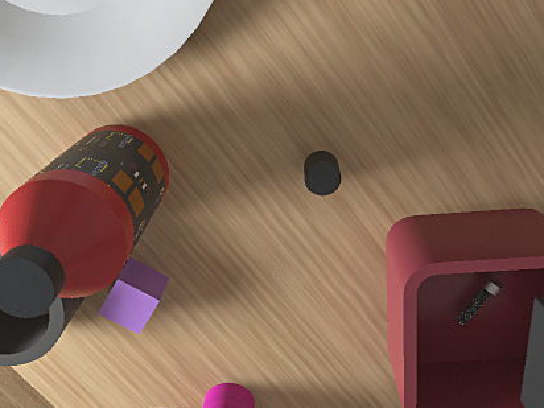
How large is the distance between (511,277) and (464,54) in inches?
6.45

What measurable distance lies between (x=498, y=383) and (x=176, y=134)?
0.944 feet

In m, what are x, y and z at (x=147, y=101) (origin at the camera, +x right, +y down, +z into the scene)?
(-0.082, -0.068, 0.374)

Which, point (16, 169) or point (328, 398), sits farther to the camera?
point (328, 398)

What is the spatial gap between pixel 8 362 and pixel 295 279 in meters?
0.208

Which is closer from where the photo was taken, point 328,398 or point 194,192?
point 194,192

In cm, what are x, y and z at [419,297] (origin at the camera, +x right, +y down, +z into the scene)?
(10.7, 6.8, 41.9)

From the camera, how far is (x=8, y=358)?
397 millimetres

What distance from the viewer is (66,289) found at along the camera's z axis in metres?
0.276

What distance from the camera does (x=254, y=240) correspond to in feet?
1.344

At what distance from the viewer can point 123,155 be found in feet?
1.103

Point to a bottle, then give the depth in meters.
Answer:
[77, 221], 0.273 meters

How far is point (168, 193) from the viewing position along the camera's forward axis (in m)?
0.398

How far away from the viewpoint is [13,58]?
0.352m

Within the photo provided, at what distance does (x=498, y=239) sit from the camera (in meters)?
0.353

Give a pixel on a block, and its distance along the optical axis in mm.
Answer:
(134,296), 393 mm

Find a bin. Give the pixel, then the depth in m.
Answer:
(495, 337), 0.429 m

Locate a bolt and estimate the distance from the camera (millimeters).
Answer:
[481,297], 405 millimeters

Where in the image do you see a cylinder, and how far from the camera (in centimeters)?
(321, 173), 36.2 centimeters

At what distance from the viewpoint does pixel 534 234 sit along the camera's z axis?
1.167 feet

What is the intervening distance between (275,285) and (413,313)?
0.113 metres
